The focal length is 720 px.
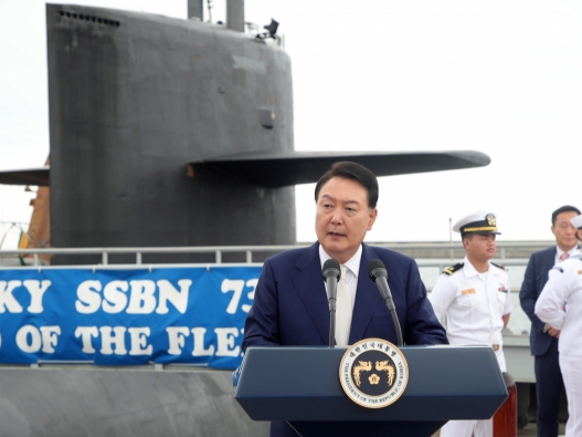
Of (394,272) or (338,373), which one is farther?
(394,272)

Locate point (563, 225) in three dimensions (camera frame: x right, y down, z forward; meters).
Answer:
(2.21, 0.05, 5.80)

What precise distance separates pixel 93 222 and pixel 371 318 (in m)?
5.15

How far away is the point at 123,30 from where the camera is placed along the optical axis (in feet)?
22.9

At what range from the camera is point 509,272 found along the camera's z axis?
730cm

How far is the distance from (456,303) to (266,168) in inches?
123

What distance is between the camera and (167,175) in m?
7.19

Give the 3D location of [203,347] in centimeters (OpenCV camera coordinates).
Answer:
(-82, 121, 682)

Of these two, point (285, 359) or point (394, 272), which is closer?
point (285, 359)

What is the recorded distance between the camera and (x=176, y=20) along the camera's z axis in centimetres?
745

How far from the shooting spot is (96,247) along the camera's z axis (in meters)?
7.07

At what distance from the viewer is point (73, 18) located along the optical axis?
266 inches

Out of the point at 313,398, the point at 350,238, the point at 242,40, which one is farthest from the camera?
the point at 242,40

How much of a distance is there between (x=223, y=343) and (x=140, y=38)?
3.05 meters

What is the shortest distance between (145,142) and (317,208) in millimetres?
5034

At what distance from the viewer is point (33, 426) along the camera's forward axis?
4.72 m

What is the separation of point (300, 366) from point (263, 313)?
0.60 m

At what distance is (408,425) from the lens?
1.83 metres

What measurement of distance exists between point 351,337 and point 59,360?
534 centimetres

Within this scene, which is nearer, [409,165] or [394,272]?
[394,272]

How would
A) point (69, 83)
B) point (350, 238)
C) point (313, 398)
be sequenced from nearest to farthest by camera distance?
1. point (313, 398)
2. point (350, 238)
3. point (69, 83)

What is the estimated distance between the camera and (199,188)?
7424 mm

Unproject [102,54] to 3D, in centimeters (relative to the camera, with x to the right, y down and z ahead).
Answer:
(-178, -154, 687)
